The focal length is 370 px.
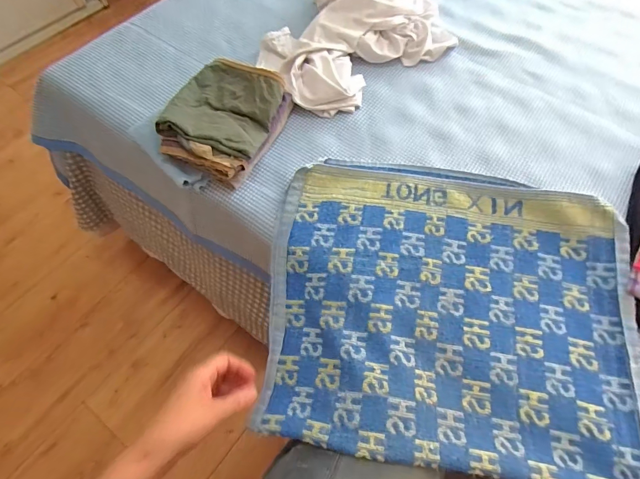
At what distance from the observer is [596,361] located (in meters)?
0.397

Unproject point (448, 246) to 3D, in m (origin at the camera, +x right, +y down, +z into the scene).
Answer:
(0.160, 0.009, 0.456)

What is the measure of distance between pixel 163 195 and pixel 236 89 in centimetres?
20.1

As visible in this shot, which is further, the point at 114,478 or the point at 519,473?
the point at 519,473

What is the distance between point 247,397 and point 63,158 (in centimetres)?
56.3

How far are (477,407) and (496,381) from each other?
35 millimetres

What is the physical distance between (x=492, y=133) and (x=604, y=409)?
38.2 centimetres

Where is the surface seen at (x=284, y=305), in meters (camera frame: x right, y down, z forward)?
(-0.043, 0.081, 0.451)

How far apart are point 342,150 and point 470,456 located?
39.6 centimetres

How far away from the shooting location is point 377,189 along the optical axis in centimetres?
48.7

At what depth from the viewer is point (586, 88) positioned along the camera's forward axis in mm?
595

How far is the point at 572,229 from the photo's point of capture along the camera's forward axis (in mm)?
463

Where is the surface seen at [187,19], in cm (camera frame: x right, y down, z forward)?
(-22.9, -38.1, 63.2)

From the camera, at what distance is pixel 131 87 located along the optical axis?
56.2 cm

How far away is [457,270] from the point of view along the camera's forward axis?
0.445 meters

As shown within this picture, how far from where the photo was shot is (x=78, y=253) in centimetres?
96.0

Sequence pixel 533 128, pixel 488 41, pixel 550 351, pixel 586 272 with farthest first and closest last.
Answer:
pixel 488 41
pixel 533 128
pixel 586 272
pixel 550 351

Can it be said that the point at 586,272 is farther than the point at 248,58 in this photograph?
No

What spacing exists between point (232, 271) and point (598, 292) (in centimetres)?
50.2

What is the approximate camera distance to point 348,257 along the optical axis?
444mm

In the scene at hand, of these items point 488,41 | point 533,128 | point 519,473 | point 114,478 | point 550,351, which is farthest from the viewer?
point 488,41

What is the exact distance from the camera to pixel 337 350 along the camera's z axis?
0.412 m
